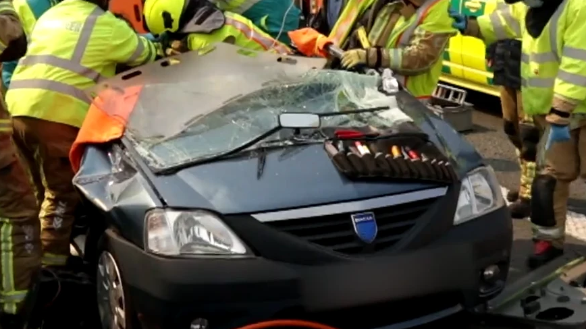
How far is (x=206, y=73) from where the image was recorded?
5445mm

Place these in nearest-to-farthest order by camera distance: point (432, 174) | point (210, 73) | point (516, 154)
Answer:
1. point (432, 174)
2. point (210, 73)
3. point (516, 154)

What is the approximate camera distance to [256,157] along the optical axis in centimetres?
459

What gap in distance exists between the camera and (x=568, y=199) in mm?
7082

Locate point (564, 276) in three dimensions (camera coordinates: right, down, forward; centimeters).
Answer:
(134, 55, 547)

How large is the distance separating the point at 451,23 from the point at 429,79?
0.37 m

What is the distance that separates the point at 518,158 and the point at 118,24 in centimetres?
402

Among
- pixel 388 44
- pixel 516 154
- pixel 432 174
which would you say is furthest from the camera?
pixel 516 154

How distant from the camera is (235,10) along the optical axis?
7.27m

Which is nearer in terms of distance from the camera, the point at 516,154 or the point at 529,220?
the point at 529,220

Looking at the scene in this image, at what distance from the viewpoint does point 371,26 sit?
7034 mm

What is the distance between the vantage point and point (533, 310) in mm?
5177

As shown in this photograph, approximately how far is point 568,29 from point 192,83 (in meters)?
2.02

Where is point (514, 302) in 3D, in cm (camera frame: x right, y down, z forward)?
(105, 65, 525)

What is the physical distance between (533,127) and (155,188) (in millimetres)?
3376

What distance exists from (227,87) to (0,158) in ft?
3.99

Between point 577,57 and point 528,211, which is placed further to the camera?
point 528,211

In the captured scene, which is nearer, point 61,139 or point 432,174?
point 432,174

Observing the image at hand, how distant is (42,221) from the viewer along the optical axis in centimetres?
588

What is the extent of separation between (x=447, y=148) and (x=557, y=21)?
4.35 feet

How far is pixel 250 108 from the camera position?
505 centimetres

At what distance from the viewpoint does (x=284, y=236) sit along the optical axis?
4.30 metres

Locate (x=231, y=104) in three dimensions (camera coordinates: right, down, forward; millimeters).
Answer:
(-291, -285, 5108)
